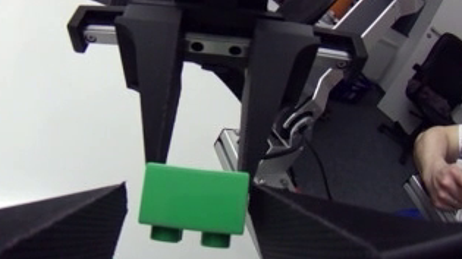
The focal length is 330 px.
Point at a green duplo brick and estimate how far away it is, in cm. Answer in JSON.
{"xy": [192, 196], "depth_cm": 9.6}
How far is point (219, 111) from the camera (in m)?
0.605
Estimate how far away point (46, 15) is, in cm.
66.3
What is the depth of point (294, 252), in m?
0.072
